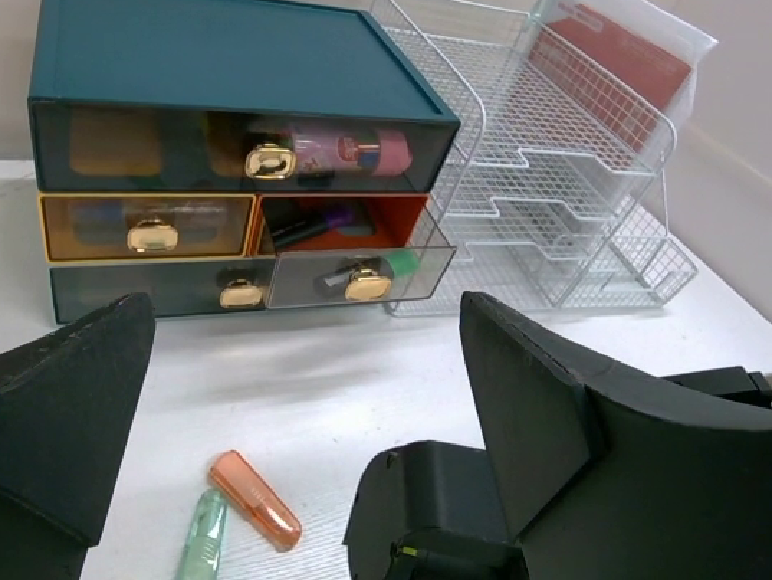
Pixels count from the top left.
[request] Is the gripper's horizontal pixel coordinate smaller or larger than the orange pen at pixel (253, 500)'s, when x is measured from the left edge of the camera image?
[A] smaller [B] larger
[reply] [B]
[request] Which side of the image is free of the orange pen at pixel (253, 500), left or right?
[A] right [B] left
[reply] [A]
